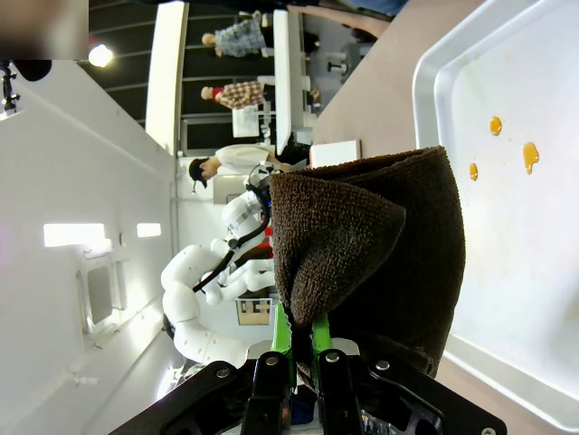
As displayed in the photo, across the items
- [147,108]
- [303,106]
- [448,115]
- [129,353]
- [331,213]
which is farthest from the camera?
[147,108]

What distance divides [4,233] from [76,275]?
3.138 ft

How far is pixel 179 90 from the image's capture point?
567.4 cm

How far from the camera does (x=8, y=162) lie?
1.53 meters

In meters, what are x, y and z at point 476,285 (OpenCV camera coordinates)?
(0.205, 0.068, 0.318)

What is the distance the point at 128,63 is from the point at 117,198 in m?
3.45

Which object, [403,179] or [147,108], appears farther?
[147,108]

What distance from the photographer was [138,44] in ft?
17.06

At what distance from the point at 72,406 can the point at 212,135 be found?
17.752ft

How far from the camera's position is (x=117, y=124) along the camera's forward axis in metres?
3.40

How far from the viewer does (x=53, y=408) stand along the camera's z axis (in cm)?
162.7

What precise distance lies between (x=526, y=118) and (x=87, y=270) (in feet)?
10.40

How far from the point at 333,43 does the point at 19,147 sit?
306.0 cm

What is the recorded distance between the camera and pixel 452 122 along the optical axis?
0.35 metres

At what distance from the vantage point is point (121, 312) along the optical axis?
3.25 metres

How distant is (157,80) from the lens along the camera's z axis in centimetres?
544.7

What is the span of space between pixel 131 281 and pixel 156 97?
3600mm

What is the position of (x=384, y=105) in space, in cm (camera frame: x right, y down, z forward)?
(16.7, -20.9, 54.4)

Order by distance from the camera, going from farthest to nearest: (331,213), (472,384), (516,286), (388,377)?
(472,384), (516,286), (331,213), (388,377)

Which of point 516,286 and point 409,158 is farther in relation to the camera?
point 516,286

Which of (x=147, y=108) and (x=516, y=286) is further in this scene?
(x=147, y=108)

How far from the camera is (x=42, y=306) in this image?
181.9 centimetres

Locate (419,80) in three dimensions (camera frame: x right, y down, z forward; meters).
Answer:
(0.167, -0.185, 0.375)
